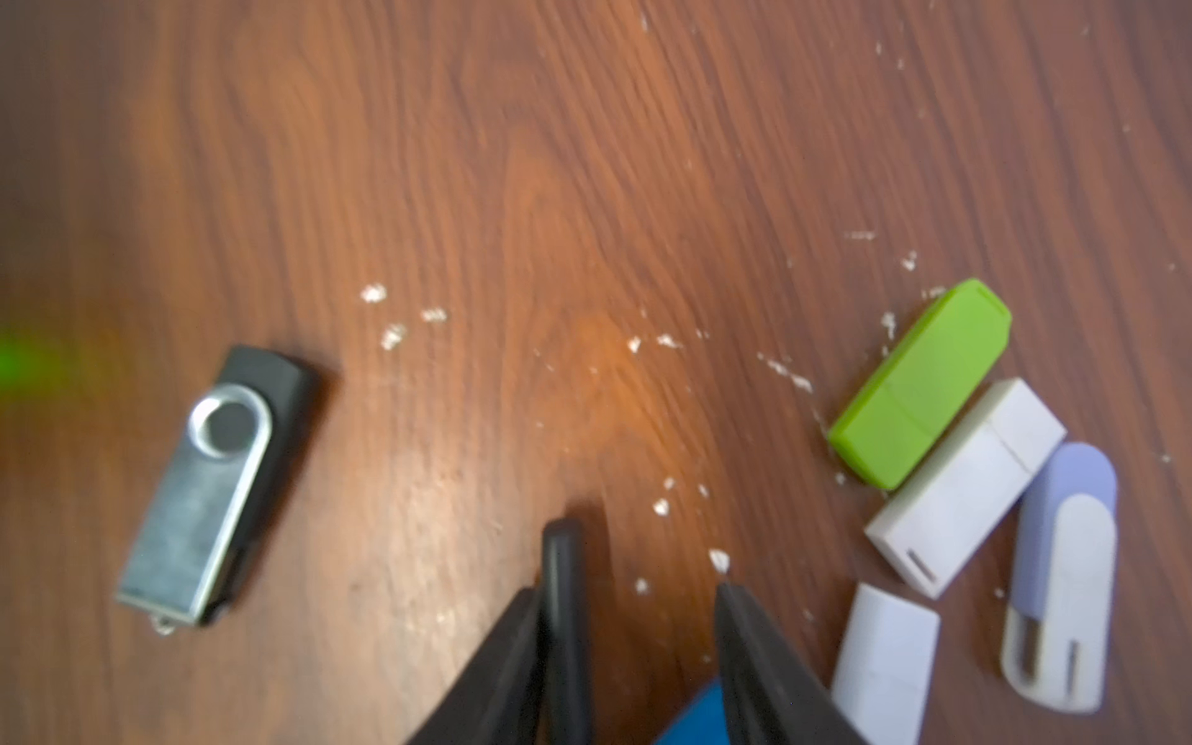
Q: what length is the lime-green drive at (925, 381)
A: I'd put the lime-green drive at (925, 381) at 2.3in.
